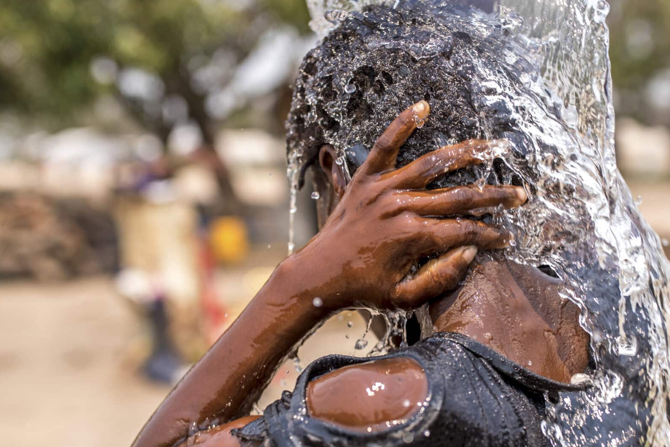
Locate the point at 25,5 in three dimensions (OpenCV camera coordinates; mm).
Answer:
(-3787, -2669, 10364)

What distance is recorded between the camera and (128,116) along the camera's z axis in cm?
1729

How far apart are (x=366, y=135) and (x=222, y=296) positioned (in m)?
8.65

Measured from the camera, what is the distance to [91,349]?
807cm

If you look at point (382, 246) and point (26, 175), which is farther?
point (26, 175)

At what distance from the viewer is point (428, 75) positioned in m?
1.15

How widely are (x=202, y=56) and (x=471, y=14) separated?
13.3 meters

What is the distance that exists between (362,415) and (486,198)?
13.6 inches

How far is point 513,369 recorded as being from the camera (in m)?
1.03

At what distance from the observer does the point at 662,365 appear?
1.29 m

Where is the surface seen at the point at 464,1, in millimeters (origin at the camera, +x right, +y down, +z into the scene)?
(214, -363, 1318)

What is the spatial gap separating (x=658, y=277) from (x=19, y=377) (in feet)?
22.6

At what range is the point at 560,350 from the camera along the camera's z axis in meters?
1.13

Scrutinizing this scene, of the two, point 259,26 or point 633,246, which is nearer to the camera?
point 633,246

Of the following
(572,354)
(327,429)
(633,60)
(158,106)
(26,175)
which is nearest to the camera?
(327,429)

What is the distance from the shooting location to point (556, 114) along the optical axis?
1281 mm

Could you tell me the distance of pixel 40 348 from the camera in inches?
323

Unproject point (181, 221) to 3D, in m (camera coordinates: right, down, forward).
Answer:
(-1.24, -0.01, 6.62)

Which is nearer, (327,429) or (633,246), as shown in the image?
(327,429)

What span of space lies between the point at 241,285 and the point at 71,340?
124 inches

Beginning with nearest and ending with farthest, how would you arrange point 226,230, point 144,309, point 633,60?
point 144,309, point 226,230, point 633,60

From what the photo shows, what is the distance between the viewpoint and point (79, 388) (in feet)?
22.4

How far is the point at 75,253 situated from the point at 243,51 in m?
4.87
